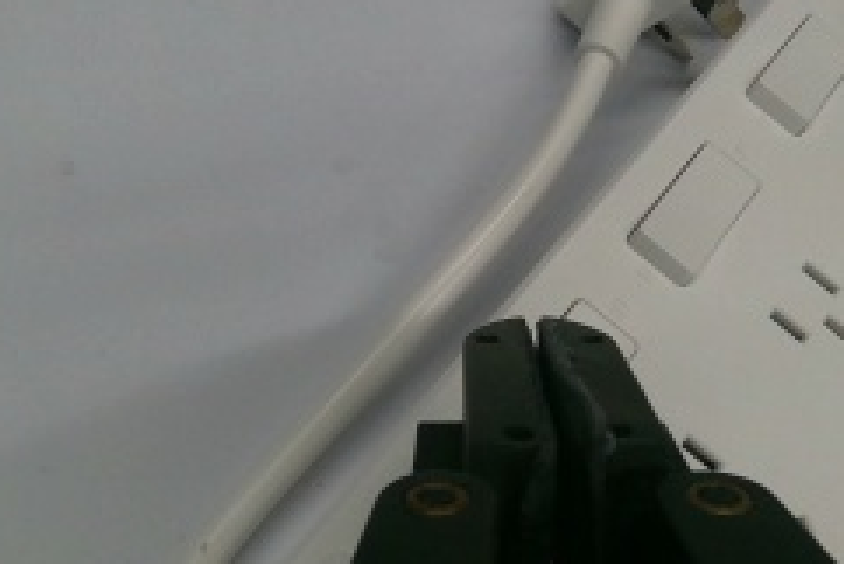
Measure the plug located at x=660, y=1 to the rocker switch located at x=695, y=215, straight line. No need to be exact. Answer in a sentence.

The plug and the rocker switch sit about 0.05 metres from each other.

